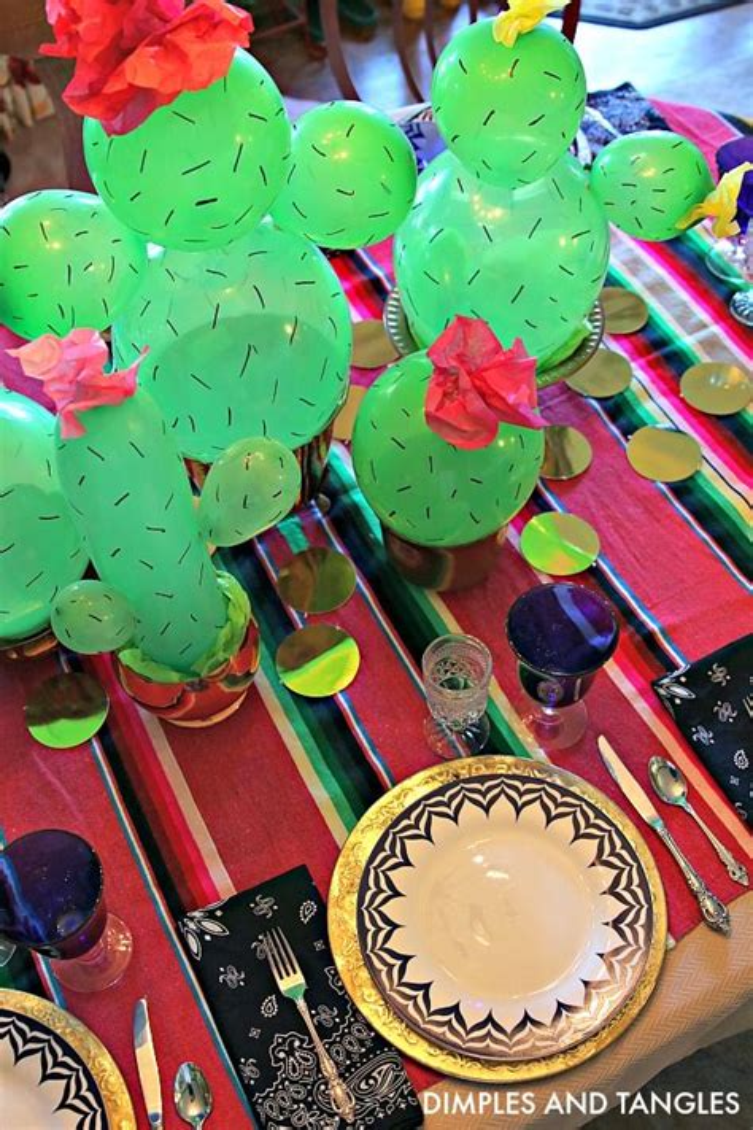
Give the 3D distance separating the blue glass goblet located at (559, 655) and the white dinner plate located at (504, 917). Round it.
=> Best guess: 25 centimetres.
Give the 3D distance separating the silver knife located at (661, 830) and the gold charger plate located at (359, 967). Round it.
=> Best guess: 31 centimetres.
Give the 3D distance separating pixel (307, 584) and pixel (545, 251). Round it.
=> Best guess: 42 centimetres.
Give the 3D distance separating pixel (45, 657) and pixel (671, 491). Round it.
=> Best guess: 70 centimetres.
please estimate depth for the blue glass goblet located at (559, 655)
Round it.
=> Approximately 163 centimetres.
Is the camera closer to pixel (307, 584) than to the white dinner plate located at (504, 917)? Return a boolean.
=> False
